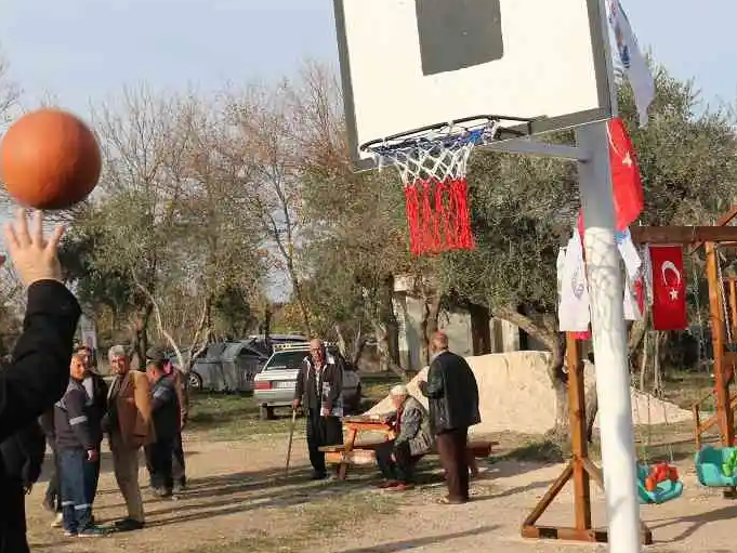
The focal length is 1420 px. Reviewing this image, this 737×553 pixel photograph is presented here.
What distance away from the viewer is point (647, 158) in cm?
2143

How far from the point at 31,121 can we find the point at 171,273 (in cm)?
3204

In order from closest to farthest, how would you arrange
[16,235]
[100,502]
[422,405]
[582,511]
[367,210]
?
1. [16,235]
2. [582,511]
3. [100,502]
4. [422,405]
5. [367,210]

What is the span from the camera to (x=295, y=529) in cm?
1355

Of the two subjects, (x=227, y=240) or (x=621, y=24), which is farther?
(x=227, y=240)

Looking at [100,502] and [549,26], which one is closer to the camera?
[549,26]

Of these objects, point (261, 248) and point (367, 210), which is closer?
point (367, 210)

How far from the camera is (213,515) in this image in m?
14.7

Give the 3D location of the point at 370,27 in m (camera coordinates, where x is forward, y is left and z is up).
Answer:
(6.75, -0.01, 1.18)

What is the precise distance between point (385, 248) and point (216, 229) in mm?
7737

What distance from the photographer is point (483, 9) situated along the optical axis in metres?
6.28

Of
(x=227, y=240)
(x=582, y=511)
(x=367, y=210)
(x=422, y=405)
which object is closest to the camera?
(x=582, y=511)

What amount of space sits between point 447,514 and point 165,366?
386 cm

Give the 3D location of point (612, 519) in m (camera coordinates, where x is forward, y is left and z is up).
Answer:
(5.97, -0.97, -0.98)

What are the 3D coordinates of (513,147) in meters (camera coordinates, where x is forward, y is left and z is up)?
(5.98, -0.59, 0.53)

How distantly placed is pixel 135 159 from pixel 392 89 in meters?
30.9

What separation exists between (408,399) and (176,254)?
19.3m

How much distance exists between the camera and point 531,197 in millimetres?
20081

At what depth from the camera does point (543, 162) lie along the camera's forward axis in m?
20.1

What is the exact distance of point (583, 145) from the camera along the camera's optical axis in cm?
608

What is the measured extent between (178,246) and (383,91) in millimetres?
29074

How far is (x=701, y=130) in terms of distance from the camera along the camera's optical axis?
72.7 ft

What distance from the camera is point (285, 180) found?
36.7 m
